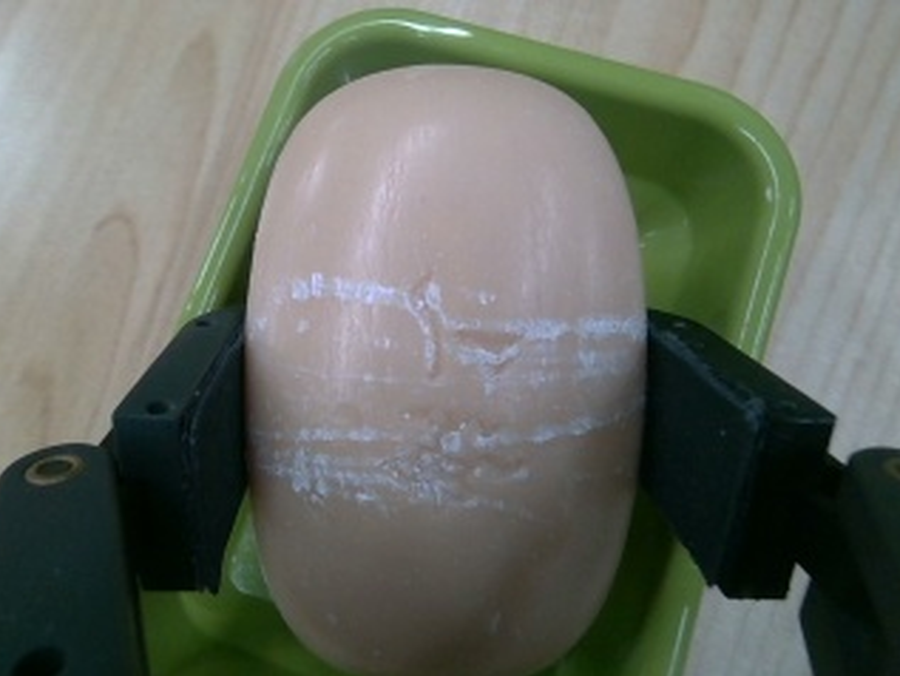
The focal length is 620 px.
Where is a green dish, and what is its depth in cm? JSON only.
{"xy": [702, 154], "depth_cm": 10.6}
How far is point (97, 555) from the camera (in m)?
0.055
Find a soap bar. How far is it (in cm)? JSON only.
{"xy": [447, 316], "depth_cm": 6.9}
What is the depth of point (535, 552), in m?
0.072
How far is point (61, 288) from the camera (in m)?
0.148
